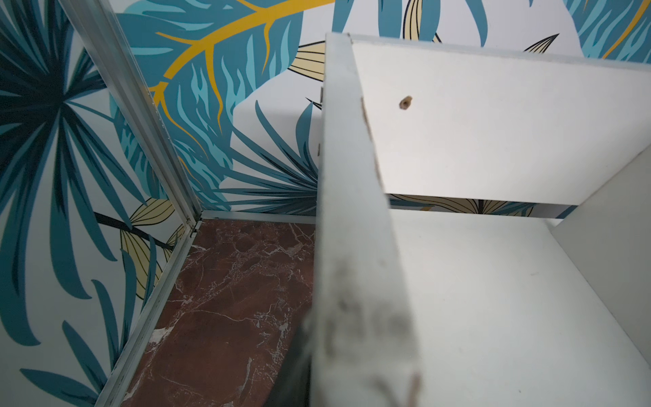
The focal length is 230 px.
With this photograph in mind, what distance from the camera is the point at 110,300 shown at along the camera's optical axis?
33.4 cm

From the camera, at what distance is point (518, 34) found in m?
0.298

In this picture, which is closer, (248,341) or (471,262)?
(471,262)

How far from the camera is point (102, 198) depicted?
1.028 feet

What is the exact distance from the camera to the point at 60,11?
0.818ft

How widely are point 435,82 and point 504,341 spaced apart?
0.456 ft

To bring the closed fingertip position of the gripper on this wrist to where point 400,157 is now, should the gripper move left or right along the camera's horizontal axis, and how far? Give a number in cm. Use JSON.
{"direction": "right", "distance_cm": 4.6}

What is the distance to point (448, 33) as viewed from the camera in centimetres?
29.8

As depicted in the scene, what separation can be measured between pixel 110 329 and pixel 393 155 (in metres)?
0.459

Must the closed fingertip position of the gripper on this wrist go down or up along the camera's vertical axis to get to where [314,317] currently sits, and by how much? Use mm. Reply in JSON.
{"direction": "up", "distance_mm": 36}

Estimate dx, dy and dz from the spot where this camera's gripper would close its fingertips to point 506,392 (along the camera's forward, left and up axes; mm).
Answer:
(19, -91, -39)

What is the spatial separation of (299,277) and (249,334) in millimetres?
114

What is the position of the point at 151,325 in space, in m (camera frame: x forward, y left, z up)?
(0.347, 0.264, -0.176)

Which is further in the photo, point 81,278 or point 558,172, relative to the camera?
point 81,278

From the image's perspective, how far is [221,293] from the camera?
1.253ft

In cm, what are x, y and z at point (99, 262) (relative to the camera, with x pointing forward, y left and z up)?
(31.4, 31.1, -7.7)

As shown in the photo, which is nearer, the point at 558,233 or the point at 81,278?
the point at 558,233

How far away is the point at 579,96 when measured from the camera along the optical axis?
0.375 feet

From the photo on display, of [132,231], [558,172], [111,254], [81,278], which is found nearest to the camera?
[558,172]

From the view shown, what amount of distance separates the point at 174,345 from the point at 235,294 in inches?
3.91

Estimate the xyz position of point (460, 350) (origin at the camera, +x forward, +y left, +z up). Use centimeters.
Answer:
(12.4, -7.4, -7.6)

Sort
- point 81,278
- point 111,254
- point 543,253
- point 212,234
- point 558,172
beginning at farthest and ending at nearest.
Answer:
1. point 212,234
2. point 111,254
3. point 81,278
4. point 543,253
5. point 558,172

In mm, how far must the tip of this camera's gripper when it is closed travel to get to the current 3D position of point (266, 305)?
315

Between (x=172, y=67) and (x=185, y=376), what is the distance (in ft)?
1.319

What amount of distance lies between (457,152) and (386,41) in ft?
0.239

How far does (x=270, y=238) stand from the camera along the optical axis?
1.508 ft

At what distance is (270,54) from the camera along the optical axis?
312 millimetres
